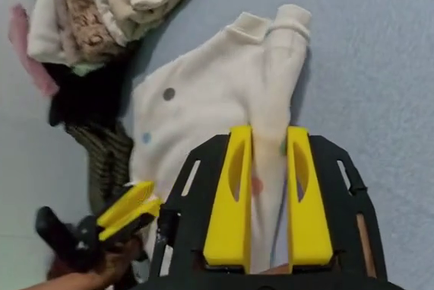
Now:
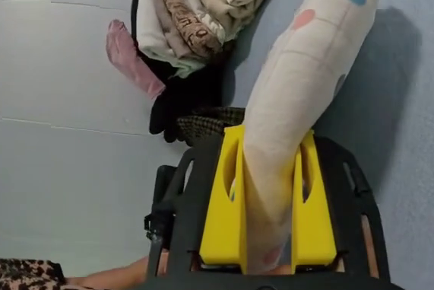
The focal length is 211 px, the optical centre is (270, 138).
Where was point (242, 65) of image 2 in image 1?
[140, 75]
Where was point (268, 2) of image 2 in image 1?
[183, 7]
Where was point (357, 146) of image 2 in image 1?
hidden
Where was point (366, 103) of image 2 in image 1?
hidden
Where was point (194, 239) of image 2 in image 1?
on the gripper
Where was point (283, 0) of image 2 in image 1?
[192, 19]
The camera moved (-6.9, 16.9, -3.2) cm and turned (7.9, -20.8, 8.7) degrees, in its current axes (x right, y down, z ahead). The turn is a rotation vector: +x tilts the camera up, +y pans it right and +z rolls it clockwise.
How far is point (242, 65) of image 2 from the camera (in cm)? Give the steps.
Same point in image 1: (140, 75)
Lens distortion: too large to triangulate
Depth by eye ≈ 58.5 cm
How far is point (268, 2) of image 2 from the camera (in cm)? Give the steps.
Same point in image 1: (183, 7)
Lens distortion: too large to triangulate
Depth by eye ≈ 50.0 cm
